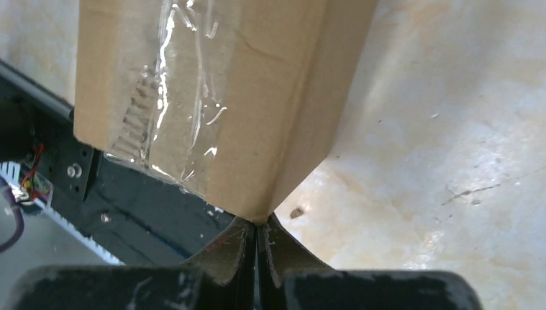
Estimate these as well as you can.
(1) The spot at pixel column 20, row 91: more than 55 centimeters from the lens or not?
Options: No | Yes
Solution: No
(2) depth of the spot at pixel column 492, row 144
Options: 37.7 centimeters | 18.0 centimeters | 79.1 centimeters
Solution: 18.0 centimeters
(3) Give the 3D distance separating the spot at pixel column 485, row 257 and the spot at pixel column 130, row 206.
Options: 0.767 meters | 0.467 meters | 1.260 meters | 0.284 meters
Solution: 0.284 meters
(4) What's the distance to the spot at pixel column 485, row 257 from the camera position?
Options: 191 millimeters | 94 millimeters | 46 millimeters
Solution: 191 millimeters
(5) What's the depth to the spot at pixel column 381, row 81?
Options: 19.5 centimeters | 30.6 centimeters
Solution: 19.5 centimeters
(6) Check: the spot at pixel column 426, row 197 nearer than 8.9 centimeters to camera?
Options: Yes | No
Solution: No
